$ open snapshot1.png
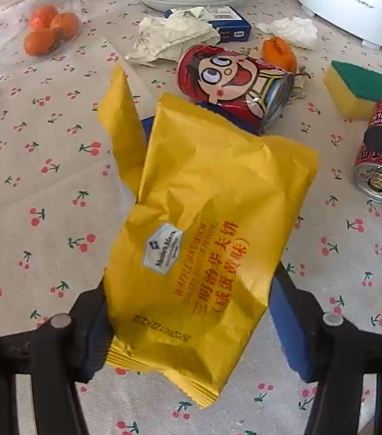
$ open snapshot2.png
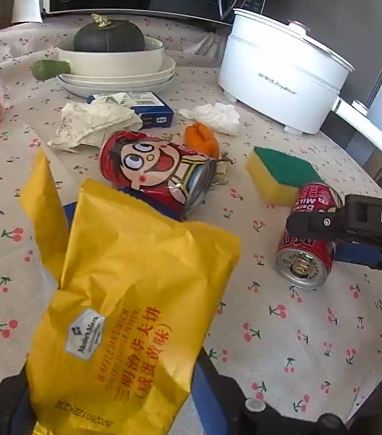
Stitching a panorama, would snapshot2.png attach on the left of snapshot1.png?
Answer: No
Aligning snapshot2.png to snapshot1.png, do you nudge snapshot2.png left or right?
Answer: Right
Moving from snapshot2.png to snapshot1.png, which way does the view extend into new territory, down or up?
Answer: Down
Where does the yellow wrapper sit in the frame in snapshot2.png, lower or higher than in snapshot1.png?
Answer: Lower
